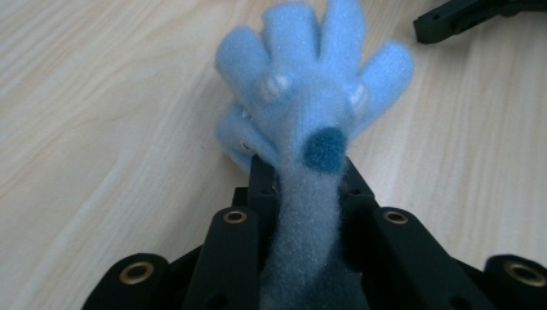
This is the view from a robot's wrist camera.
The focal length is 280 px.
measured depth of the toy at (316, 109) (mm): 84
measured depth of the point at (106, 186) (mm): 121
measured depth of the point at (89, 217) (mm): 115
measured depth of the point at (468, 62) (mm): 186
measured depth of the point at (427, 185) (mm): 147
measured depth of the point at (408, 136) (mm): 156
